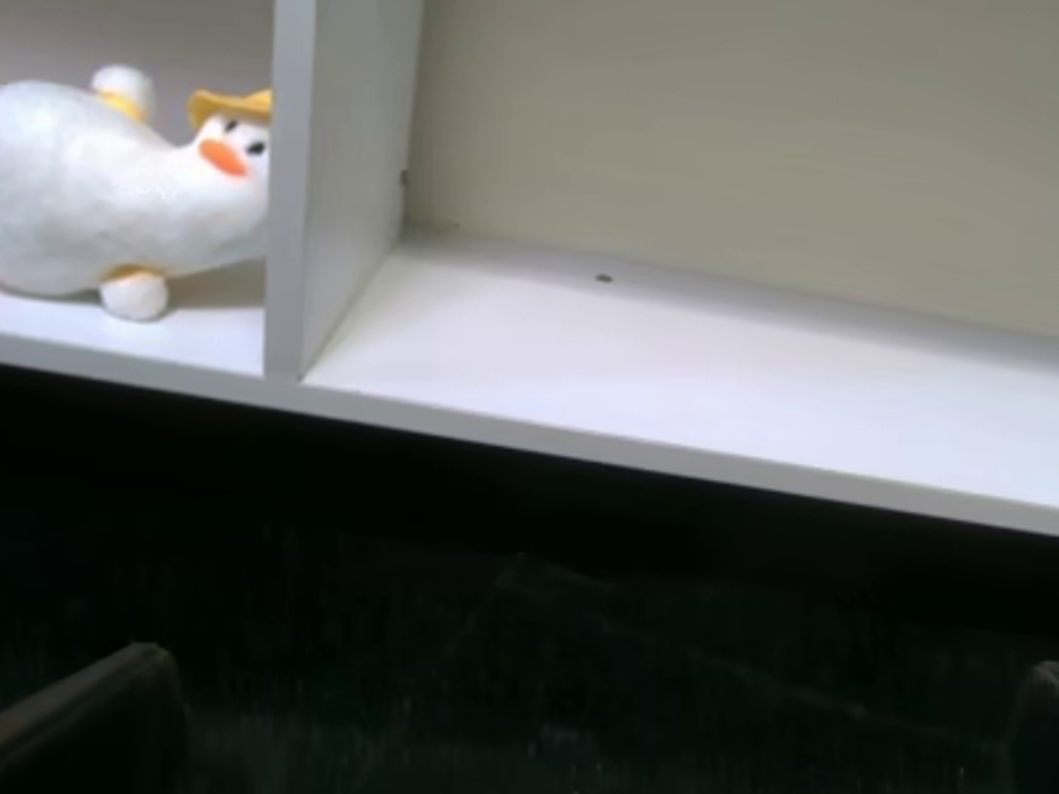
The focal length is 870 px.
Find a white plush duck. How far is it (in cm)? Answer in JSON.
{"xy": [86, 208], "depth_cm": 29.7}
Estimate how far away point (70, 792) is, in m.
0.08
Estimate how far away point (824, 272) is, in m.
0.49
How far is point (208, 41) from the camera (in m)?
0.41
